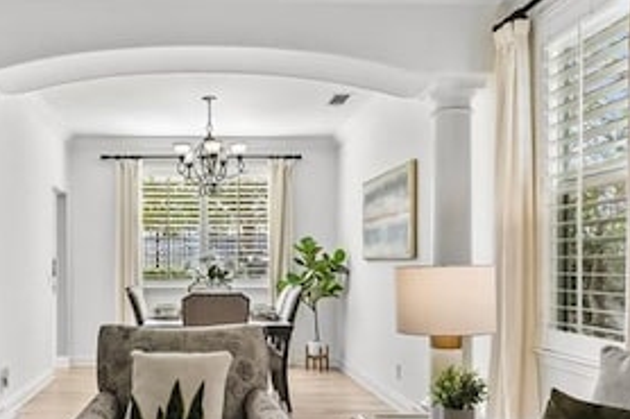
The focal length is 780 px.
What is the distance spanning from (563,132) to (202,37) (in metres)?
1.83

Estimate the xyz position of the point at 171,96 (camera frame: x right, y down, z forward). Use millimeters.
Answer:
(-1270, -984, 6802)

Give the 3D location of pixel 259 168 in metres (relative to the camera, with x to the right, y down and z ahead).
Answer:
(-0.66, -0.46, 9.05)

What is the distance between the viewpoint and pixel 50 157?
761cm

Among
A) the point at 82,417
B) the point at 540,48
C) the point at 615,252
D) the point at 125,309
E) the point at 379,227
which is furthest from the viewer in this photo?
the point at 125,309

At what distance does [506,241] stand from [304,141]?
211 inches

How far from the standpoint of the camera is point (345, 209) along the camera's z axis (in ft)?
28.4

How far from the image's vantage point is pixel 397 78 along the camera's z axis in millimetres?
4500

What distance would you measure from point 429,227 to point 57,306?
4667mm

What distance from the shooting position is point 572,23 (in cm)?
373

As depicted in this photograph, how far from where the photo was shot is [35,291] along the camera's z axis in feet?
22.7

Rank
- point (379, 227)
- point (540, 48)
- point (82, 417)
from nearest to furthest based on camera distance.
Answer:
point (82, 417)
point (540, 48)
point (379, 227)

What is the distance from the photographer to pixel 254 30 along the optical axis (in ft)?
13.7

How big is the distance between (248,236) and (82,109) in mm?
2623

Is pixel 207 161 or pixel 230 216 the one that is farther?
pixel 230 216

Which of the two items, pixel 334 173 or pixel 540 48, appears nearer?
pixel 540 48

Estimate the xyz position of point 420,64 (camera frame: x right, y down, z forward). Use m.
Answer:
(0.54, -0.77, 4.37)

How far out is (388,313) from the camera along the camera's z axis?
6577 millimetres

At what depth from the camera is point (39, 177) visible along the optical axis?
7.08 m

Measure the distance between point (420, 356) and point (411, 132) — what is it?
1.67m

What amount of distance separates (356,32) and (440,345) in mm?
1750

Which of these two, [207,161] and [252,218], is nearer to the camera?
[207,161]

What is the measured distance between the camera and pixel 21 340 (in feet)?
20.5
